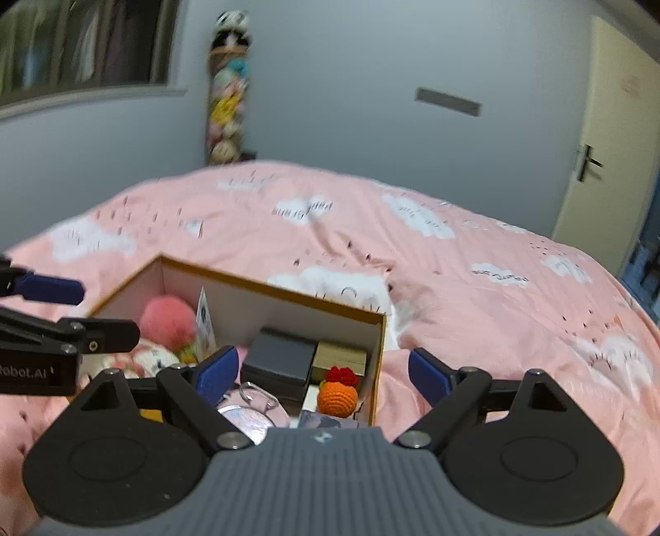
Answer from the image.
The surface at <161, 95> has a depth from the camera of 1.44 metres.
The surface at <304, 362> sits 0.33 metres from the camera.
Of the surface at <433, 112> and the surface at <401, 295>, the more distant from the viewpoint is the surface at <433, 112>.
The surface at <172, 90> and the surface at <441, 39> sit about 1.74 metres from each other.
Measured from the camera, the closer of the surface at <172, 90> and the surface at <552, 291> is the surface at <552, 291>.
Seen from the camera, the surface at <441, 39> lies at a depth of 1.43 metres.
